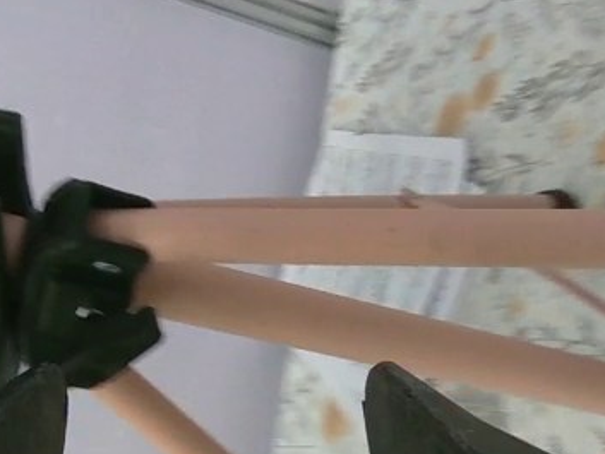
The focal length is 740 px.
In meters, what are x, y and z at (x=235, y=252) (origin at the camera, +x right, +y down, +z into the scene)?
(-0.017, 0.006, 0.179)

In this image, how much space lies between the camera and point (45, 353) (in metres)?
0.178

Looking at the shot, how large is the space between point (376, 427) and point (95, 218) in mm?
84

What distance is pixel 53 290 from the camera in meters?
0.175

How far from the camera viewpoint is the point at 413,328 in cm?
23.5

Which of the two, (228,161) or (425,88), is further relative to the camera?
(228,161)

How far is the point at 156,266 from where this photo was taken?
0.192 m

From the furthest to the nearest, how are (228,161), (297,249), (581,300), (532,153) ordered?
(228,161) → (532,153) → (581,300) → (297,249)

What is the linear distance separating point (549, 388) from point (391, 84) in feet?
1.592

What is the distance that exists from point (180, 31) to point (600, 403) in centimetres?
68.8

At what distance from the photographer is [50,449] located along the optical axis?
0.424ft

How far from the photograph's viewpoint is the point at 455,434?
10.3 cm

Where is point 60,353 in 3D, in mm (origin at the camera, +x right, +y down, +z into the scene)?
(-60, 31, 177)

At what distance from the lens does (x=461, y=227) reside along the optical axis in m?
0.173

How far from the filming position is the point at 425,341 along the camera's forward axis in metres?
0.235

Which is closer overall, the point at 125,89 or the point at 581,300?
the point at 581,300

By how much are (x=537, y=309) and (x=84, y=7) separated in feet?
1.919

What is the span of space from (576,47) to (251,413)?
0.478 meters

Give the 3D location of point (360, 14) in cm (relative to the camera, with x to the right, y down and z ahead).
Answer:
(5.8, -22.4, 81.9)

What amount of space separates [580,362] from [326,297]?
0.095 m

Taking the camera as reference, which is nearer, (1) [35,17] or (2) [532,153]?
(2) [532,153]

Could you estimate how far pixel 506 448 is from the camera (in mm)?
98

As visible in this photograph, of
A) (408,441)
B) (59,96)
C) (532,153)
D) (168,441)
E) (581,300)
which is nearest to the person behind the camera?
(408,441)
